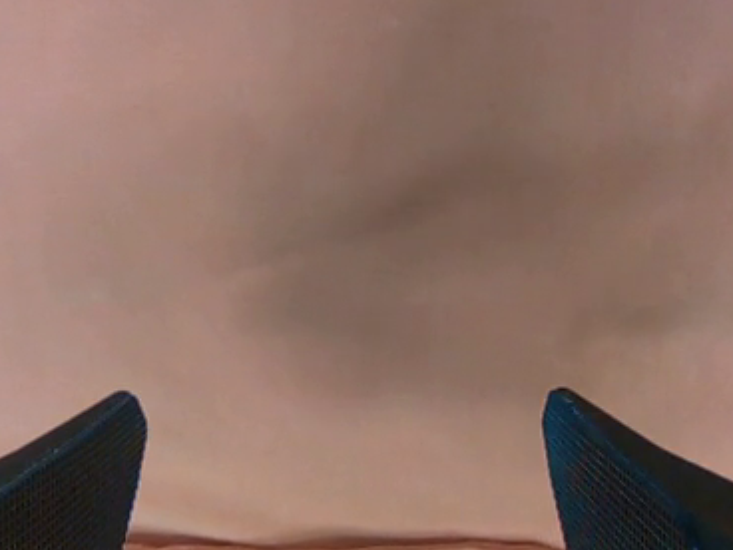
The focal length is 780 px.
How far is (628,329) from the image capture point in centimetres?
16.1

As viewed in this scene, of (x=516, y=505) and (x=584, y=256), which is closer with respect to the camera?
(x=584, y=256)

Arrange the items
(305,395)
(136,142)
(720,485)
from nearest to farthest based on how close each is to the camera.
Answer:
1. (720,485)
2. (136,142)
3. (305,395)

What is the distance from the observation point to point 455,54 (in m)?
0.141

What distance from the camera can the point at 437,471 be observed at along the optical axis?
0.193 meters

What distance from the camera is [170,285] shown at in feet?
0.593

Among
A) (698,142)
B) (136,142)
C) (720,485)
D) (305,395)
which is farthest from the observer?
(305,395)

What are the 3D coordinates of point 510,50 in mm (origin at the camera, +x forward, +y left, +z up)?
(139, -25, 39)

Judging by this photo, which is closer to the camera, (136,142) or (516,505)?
(136,142)

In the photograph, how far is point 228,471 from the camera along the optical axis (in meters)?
0.208

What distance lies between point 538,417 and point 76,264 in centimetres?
11.3

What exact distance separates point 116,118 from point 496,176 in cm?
7.8

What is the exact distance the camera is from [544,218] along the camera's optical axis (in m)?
0.153

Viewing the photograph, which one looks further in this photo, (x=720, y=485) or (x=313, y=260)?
(x=313, y=260)

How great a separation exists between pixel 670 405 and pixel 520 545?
2.30 inches

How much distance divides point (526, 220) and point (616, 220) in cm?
1.7

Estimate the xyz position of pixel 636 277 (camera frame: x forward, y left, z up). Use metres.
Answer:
(0.155, -0.054, -0.001)

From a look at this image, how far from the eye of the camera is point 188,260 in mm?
176

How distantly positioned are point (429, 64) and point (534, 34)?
0.019 m

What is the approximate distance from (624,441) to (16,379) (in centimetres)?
16.2

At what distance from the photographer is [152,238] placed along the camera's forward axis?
0.575ft

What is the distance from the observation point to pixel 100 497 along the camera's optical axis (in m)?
0.127

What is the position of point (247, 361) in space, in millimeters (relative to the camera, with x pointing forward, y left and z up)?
(188, 28, -21)
